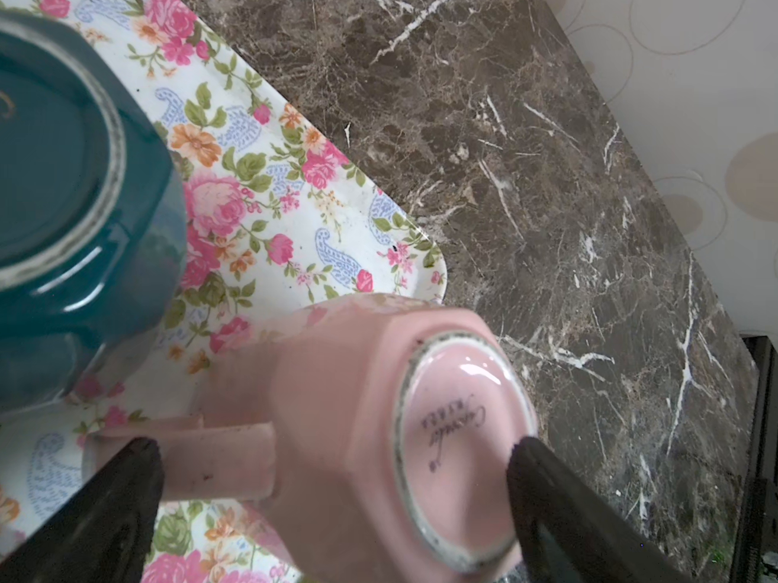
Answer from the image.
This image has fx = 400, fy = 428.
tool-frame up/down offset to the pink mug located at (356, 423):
2.0 cm up.
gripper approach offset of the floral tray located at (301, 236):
13.4 cm.
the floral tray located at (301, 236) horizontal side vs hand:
Left.
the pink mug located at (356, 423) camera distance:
8.1 cm.
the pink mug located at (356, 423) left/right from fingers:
0.5 cm right.
